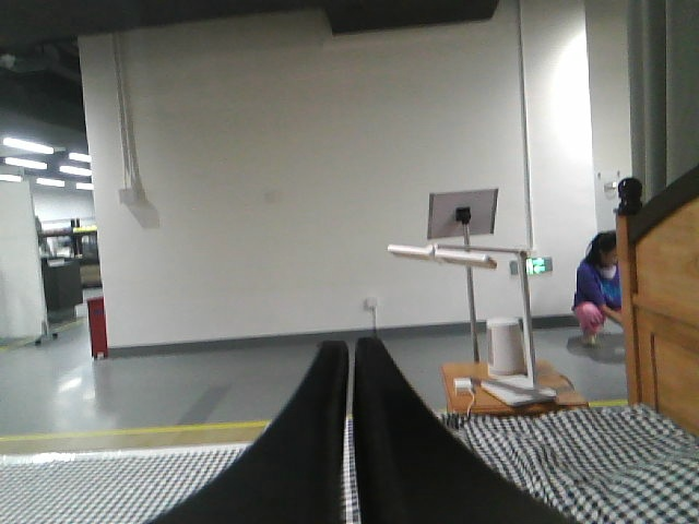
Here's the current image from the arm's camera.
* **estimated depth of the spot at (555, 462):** 112.0 cm
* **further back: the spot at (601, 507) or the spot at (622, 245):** the spot at (622, 245)
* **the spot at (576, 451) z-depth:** 120.0 cm
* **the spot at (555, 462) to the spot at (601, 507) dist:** 27.7 cm
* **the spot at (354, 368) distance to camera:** 10.6 cm
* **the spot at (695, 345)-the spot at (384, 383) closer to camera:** the spot at (384, 383)
